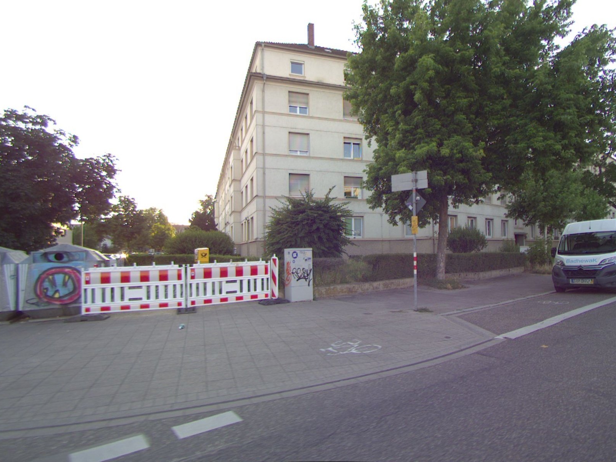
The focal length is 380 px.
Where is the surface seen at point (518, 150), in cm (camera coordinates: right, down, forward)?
(637, -234, 1109)

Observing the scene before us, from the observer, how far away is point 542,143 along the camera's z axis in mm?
10495

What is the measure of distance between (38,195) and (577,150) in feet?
68.8

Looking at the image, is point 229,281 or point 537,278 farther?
point 537,278

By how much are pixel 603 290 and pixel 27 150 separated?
22.3 meters

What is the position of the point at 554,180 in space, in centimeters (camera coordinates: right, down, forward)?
(1452, -284, 2141)

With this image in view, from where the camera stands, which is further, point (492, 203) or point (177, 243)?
point (492, 203)

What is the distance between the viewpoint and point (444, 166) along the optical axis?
39.2 ft

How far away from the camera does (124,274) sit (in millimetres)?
8897

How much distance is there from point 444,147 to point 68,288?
1023 centimetres

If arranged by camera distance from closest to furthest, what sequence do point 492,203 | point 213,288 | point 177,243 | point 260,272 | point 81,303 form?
1. point 81,303
2. point 260,272
3. point 213,288
4. point 177,243
5. point 492,203

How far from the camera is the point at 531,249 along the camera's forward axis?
21.2 meters

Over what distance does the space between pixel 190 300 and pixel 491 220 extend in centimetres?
3169

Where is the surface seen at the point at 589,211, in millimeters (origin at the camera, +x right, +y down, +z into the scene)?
(20475, -1393, 26302)

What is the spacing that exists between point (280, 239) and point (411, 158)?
23.9ft

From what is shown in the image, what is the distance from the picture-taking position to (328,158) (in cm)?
2927

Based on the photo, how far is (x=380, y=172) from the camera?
496 inches

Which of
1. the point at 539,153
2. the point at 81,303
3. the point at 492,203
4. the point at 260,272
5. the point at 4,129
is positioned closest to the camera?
the point at 81,303

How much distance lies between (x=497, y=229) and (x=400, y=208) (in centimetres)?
2506

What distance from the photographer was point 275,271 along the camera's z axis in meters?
10.3

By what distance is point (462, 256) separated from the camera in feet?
56.1

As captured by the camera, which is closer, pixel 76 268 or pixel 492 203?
pixel 76 268

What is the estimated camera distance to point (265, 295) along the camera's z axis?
10.2m
